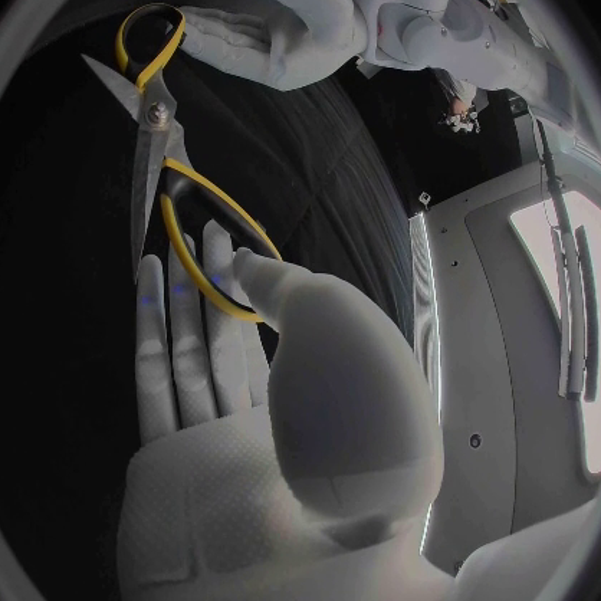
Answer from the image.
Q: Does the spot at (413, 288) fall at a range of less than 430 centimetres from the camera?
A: Yes.
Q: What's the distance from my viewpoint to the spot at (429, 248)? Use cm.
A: Seen from the camera, the spot at (429, 248) lies at a depth of 193 centimetres.
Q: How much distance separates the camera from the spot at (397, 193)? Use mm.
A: The distance from the camera to the spot at (397, 193) is 2220 millimetres.
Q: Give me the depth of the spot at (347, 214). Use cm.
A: From the lens, the spot at (347, 214) is about 95 centimetres away.
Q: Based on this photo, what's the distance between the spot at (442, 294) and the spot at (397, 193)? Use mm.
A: Straight-line distance, the spot at (442, 294) to the spot at (397, 193): 1251 millimetres.
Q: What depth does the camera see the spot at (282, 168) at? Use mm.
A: Seen from the camera, the spot at (282, 168) lies at a depth of 643 millimetres.
